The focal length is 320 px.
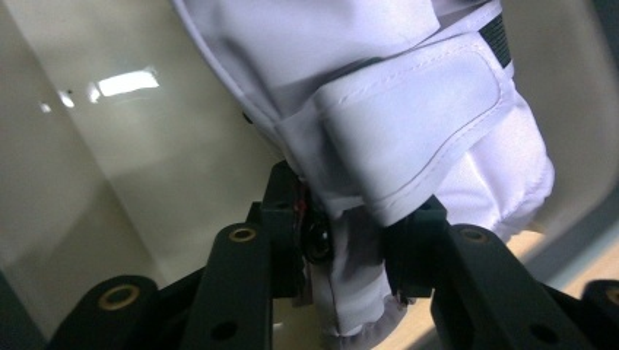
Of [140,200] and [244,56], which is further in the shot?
[140,200]

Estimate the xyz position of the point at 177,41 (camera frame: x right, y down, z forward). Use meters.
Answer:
(-0.065, -0.066, 0.156)

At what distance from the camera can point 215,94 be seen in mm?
164

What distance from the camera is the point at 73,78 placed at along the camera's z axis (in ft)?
0.471

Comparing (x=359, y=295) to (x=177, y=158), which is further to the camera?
(x=177, y=158)

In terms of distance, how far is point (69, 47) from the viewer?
5.61 inches

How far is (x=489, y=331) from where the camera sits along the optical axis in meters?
0.050

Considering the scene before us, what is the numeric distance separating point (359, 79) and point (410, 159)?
22 mm

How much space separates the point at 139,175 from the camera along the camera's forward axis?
154mm

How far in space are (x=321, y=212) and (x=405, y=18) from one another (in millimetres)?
52

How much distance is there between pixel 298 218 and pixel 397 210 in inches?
0.94

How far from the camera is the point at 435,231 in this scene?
7.5 cm

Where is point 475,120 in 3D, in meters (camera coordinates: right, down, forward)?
(0.042, -0.014, 0.080)

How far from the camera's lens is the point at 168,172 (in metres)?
0.159

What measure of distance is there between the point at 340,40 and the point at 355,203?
0.040 metres

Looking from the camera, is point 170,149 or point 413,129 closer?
point 413,129

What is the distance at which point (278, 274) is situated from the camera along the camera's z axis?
77mm

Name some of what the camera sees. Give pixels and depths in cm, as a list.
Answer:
- stitched cuff strap [408,124]: 7.2 cm
